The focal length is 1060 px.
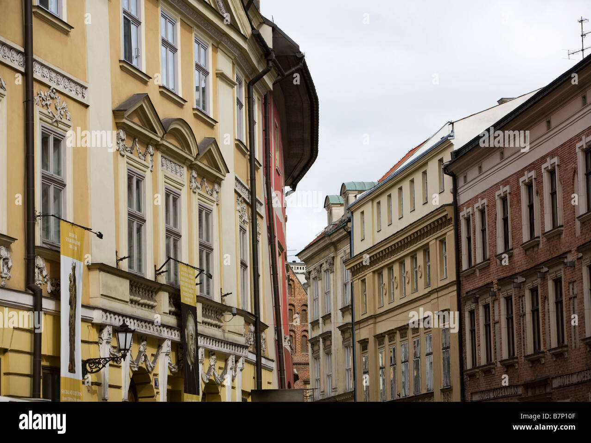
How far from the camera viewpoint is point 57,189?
15.1m

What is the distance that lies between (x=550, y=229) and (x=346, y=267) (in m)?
23.9

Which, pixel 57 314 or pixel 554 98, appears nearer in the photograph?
pixel 57 314

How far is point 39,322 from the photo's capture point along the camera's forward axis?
13.7m

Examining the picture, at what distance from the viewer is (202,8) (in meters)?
21.1

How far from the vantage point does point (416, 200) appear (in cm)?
4871

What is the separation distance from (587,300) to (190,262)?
52.0 ft

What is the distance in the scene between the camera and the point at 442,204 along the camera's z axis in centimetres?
4596

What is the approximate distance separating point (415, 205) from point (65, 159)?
3470 cm

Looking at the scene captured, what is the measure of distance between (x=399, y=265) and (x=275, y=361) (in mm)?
25425

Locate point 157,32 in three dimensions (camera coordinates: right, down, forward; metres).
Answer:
(-2.54, -3.47, 19.47)

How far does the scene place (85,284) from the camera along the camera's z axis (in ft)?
51.3

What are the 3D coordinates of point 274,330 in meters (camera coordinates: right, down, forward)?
(-0.53, 2.75, 26.70)

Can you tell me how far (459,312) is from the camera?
43802mm

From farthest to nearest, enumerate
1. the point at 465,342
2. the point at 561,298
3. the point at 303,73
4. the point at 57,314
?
the point at 465,342 → the point at 561,298 → the point at 303,73 → the point at 57,314

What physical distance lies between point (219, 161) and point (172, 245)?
2853 millimetres

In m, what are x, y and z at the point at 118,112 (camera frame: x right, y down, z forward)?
(-2.86, -1.76, 17.18)

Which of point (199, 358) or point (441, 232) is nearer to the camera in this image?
point (199, 358)

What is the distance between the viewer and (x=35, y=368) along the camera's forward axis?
44.6ft

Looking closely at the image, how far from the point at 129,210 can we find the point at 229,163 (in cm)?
530

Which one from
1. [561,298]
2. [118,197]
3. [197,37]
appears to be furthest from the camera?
[561,298]

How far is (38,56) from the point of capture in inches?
580

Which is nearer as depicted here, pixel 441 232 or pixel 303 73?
pixel 303 73
